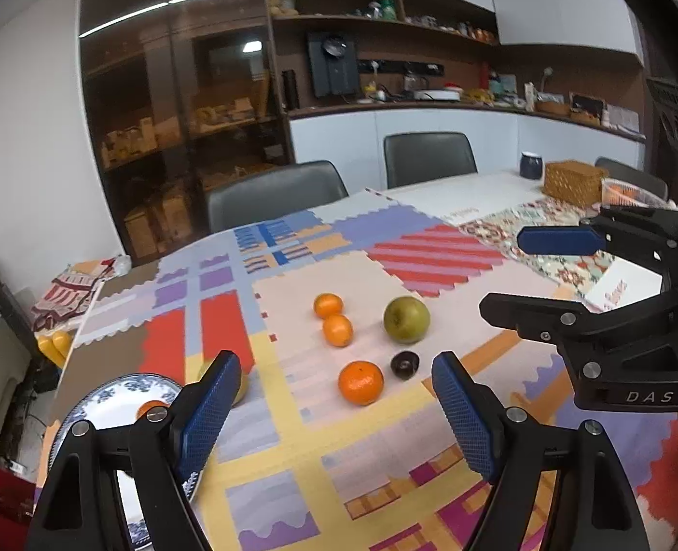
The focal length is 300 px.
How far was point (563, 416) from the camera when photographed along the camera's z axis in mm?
189

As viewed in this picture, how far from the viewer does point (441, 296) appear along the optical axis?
1.193 feet

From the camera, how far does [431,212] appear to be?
0.61 m

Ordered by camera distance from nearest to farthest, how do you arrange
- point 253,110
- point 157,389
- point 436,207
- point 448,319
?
1. point 157,389
2. point 448,319
3. point 436,207
4. point 253,110

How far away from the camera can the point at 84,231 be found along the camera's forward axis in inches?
44.98

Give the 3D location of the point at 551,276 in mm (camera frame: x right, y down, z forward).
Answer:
(321, 2, 365)

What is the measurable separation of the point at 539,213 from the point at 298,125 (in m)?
0.91

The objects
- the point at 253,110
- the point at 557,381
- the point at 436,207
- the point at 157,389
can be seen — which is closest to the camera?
the point at 557,381

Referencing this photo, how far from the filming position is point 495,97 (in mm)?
1696

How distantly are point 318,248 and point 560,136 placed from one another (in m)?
1.76

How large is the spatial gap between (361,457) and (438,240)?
39.2cm

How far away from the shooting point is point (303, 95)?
1359 millimetres

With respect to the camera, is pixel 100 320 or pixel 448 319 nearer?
pixel 448 319

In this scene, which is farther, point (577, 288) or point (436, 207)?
point (436, 207)

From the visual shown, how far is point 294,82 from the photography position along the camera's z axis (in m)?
1.19

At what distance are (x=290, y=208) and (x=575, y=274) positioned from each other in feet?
2.09

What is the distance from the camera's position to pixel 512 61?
150.3cm

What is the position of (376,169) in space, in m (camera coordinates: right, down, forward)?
(0.169, -0.480, 1.284)

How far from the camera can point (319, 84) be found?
4.316 feet

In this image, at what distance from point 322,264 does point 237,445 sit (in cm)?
30.7

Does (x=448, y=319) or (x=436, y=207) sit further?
(x=436, y=207)

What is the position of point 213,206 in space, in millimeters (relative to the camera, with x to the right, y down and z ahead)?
(-304, -167, 660)

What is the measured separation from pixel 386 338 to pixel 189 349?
23.9 centimetres
